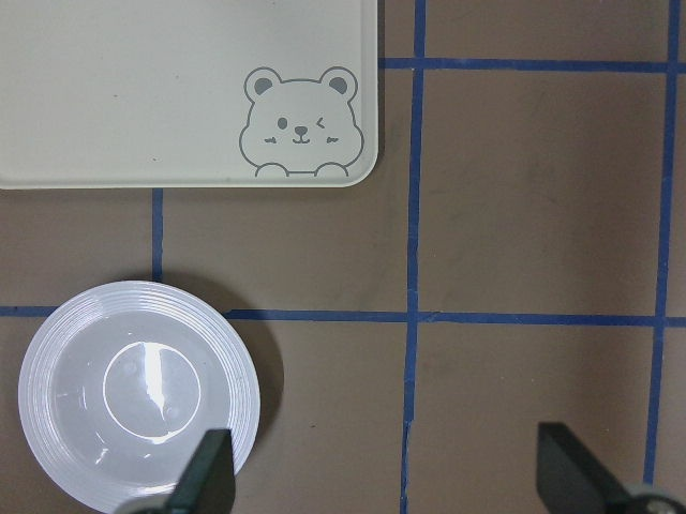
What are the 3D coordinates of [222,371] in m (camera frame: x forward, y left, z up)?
(0.461, 0.114, -0.106)

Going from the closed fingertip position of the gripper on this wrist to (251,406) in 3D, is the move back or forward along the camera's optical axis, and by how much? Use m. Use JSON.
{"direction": "forward", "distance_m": 0.296}

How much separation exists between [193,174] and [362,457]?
318 mm

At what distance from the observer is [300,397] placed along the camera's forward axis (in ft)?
1.59

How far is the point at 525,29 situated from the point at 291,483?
48.7 cm

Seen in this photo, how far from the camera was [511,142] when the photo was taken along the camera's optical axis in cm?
46.6

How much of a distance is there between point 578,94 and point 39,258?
21.01 inches

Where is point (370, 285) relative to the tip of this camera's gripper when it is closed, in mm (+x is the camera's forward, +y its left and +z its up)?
(316, -12, 31)

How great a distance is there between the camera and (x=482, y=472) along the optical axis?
0.49 metres

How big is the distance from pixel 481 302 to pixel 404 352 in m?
0.09

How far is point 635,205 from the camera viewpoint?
46.8 centimetres

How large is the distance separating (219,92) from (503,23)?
0.887 ft

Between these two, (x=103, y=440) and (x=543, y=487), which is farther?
(x=103, y=440)

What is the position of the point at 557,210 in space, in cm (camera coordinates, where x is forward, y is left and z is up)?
(46.9, -20.0, 4.4)

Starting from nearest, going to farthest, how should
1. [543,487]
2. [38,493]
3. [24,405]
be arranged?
[543,487] < [24,405] < [38,493]

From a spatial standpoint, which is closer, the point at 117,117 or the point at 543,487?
the point at 543,487

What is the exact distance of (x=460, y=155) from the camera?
0.47 meters

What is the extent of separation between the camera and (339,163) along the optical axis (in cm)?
46.6

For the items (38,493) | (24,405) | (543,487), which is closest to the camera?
(543,487)

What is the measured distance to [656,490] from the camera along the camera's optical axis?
48.0 cm

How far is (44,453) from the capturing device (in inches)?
18.06

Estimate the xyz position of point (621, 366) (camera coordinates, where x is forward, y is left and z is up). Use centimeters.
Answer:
(47.8, -26.5, -10.6)

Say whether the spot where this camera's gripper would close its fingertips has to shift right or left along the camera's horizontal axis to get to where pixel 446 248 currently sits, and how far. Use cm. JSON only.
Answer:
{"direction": "right", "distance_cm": 8.4}

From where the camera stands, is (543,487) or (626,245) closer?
(543,487)

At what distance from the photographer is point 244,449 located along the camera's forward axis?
46.3 cm

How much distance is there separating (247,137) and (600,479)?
1.366 feet

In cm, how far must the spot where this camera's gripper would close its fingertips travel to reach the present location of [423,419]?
34.5
